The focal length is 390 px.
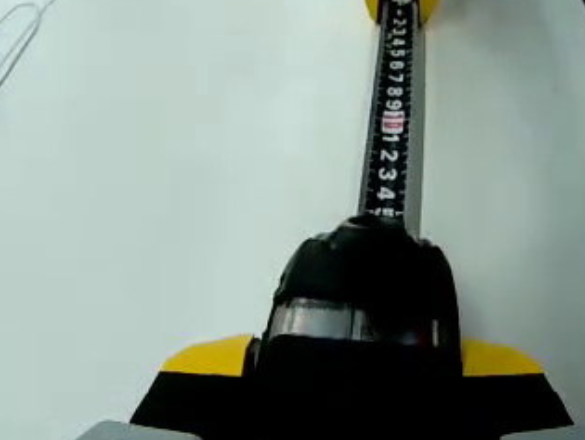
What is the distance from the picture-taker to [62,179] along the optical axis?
23.1 cm

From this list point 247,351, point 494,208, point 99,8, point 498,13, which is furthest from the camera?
point 99,8

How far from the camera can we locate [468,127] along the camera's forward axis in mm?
190

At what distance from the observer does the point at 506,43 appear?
0.691 feet

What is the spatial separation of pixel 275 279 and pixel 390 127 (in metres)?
0.10

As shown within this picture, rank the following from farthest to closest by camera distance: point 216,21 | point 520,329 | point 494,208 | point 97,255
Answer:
point 216,21
point 97,255
point 494,208
point 520,329

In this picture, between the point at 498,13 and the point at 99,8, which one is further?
the point at 99,8

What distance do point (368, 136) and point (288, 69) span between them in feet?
0.25

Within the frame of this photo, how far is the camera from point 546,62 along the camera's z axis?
19.9cm

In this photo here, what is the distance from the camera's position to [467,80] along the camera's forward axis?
0.20 meters

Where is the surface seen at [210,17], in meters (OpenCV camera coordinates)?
(-0.070, -0.155, 0.276)

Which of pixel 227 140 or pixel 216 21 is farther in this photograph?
pixel 216 21

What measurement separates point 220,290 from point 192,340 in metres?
0.03

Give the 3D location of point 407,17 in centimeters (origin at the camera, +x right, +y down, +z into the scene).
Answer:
(7.2, -13.1, 22.4)

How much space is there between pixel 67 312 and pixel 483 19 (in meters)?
0.32

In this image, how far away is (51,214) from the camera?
22.1 centimetres

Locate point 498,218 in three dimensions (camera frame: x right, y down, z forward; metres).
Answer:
(0.096, 0.001, 0.167)

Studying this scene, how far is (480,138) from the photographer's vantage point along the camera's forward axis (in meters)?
0.19

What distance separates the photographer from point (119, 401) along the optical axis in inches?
6.44

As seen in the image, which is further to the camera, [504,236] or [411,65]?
[411,65]

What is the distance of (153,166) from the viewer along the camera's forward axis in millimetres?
219

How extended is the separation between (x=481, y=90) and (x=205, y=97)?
0.554 feet

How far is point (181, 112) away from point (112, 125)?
5.4 cm
